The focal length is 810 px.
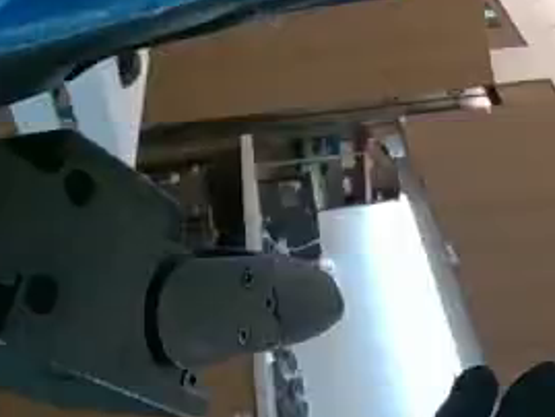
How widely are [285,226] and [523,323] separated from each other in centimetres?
120.0

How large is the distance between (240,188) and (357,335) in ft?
3.024

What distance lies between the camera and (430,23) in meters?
4.241

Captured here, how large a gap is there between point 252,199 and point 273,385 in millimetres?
958

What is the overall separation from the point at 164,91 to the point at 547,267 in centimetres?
203.3

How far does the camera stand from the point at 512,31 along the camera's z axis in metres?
4.693

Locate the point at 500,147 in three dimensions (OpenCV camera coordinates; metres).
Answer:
(0.921, -0.251, 3.255)

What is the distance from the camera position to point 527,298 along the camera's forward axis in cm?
262.6

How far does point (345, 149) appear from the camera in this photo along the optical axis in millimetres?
3835

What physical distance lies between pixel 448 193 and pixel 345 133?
37.01 inches

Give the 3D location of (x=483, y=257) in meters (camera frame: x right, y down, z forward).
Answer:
(0.732, 0.172, 2.805)

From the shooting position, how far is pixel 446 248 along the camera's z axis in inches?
111.97

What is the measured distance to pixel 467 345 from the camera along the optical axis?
8.586ft

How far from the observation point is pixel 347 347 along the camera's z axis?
2.971m

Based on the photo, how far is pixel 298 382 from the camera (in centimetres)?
279.1

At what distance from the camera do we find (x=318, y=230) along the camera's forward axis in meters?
3.408

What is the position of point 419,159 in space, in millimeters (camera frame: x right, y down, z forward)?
(583, -197, 3256)
